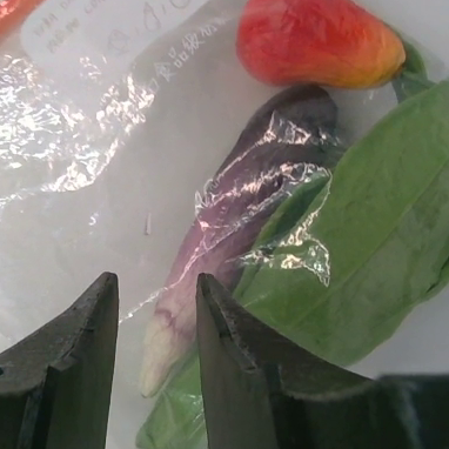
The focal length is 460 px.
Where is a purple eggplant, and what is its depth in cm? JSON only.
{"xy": [289, 142], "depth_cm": 21.2}
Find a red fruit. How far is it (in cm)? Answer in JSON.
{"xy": [305, 32], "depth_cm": 20.4}
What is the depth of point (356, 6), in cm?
20.3
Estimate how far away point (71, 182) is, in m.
0.254
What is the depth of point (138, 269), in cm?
25.4
